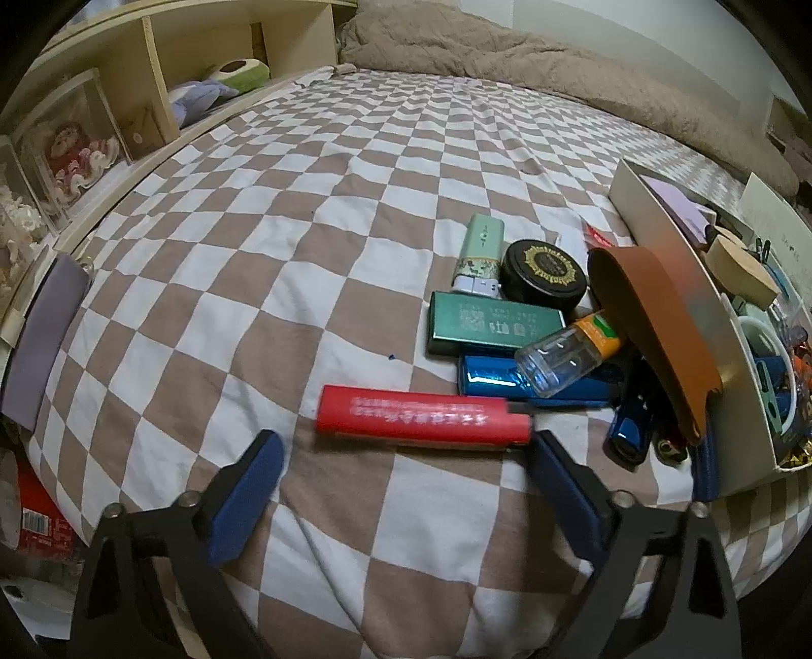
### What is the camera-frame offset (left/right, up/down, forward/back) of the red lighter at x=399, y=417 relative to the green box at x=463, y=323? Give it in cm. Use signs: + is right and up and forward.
(-2.7, -3.3, -2.9)

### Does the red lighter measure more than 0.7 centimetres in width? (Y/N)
Y

